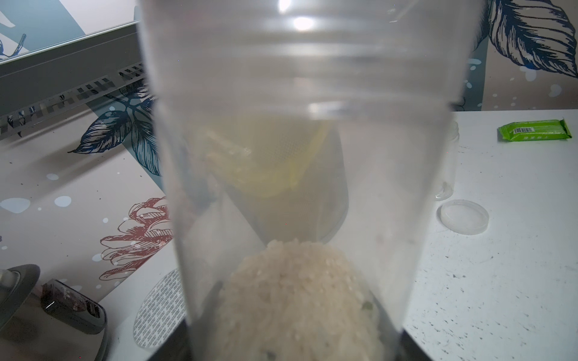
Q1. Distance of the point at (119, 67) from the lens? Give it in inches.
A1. Approx. 13.1 inches.

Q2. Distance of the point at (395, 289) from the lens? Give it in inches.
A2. Approx. 11.1 inches.

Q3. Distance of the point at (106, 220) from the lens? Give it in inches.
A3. Approx. 19.0 inches.

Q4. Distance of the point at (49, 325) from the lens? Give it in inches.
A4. Approx. 11.0 inches.

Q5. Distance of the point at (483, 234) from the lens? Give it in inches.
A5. Approx. 11.2 inches.

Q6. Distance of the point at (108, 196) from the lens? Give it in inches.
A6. Approx. 18.9 inches.

